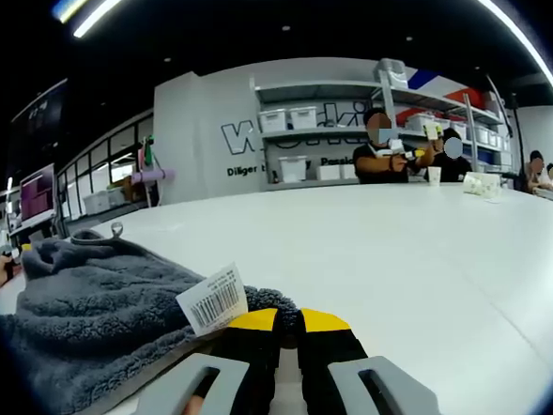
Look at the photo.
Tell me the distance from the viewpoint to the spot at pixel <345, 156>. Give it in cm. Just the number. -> 257.0
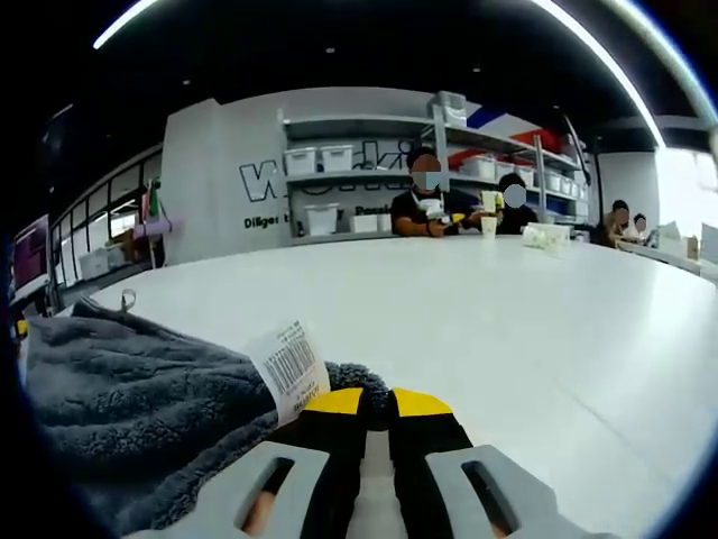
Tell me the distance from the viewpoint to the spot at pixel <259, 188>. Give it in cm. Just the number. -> 233.3
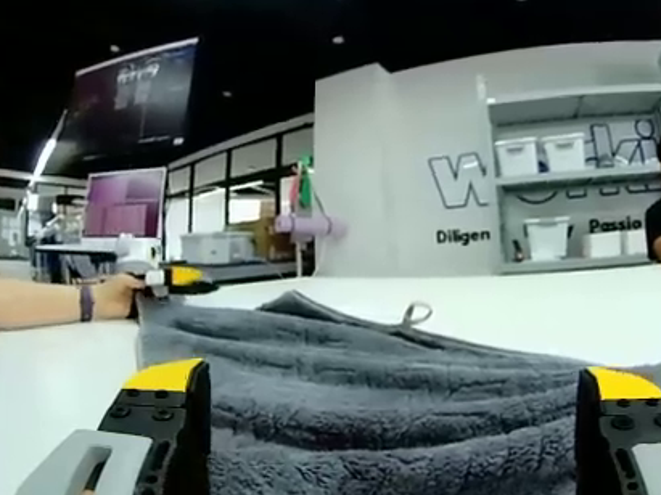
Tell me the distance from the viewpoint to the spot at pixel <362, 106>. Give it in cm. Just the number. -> 301.2
